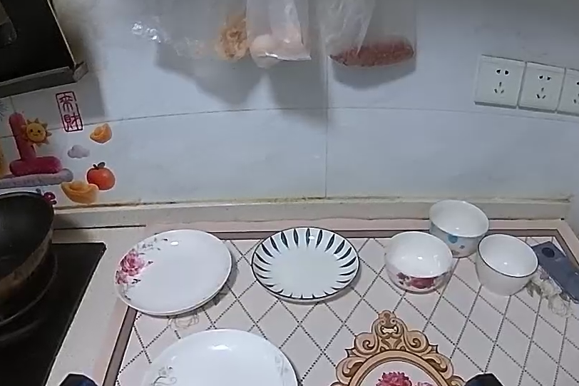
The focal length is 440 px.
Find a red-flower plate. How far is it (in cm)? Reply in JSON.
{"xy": [173, 271], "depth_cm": 78.3}
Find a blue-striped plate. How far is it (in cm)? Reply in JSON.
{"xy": [304, 264], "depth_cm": 78.2}
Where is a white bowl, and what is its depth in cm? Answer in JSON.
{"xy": [507, 262], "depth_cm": 69.8}
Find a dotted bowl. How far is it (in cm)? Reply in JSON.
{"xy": [457, 227], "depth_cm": 77.0}
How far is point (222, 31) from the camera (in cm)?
57.8
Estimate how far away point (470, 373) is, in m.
0.583
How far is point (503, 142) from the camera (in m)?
0.754
